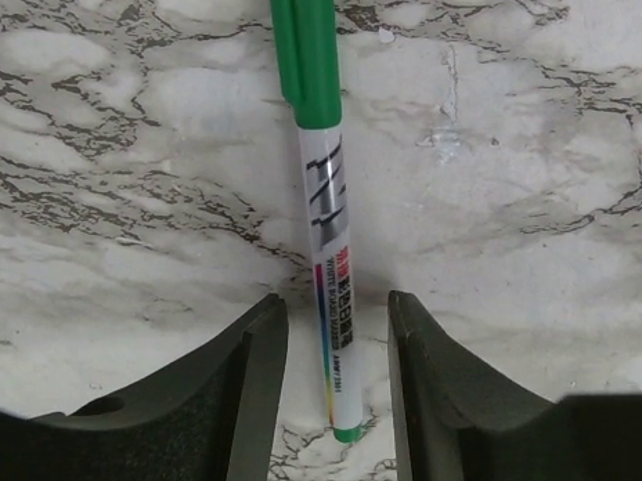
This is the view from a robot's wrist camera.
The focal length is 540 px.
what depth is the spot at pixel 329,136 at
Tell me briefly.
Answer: 12.2 cm.
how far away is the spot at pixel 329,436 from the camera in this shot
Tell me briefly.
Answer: Roughly 17.8 cm.
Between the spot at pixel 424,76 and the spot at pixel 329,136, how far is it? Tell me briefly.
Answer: Roughly 2.7 cm in a straight line.
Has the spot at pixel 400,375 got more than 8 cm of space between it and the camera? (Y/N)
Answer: Y
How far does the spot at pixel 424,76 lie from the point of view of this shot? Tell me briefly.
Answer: Estimated at 12.6 cm.
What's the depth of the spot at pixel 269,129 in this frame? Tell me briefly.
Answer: Estimated at 13.1 cm.
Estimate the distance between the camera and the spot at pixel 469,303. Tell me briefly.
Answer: 15.7 cm or so.
